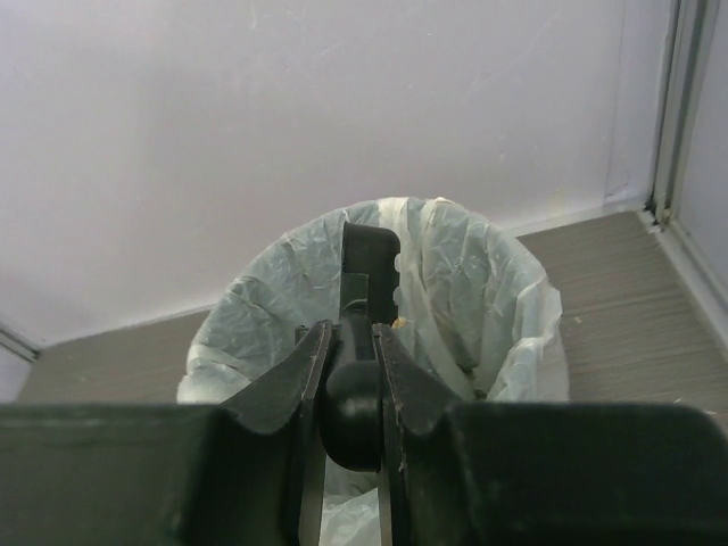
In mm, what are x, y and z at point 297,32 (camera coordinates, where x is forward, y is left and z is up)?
(482, 66, 267)

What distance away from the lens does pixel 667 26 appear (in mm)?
467

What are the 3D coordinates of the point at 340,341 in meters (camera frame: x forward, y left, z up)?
(0.130, 0.005, -0.018)

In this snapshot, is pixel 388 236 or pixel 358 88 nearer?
pixel 388 236

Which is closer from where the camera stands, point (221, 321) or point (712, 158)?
point (221, 321)

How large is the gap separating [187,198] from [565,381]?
21.73 inches

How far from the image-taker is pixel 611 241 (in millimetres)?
594

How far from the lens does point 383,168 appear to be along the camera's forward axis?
0.606 metres

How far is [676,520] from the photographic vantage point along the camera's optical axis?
0.029 metres

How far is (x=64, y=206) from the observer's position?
66.3cm

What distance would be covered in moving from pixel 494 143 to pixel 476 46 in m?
0.128

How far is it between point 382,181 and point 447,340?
0.936 ft

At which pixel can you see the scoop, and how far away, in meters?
[367, 273], 0.199 meters

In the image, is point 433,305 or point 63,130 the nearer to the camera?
point 433,305

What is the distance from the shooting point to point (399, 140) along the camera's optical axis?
1.882 feet

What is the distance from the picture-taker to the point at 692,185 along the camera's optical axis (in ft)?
1.749

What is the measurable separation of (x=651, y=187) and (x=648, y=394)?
0.992 ft

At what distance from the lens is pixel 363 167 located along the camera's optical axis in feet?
1.985

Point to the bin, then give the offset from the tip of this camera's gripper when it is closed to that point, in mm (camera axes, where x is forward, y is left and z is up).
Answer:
(478, 284), offset (169, -88, 13)
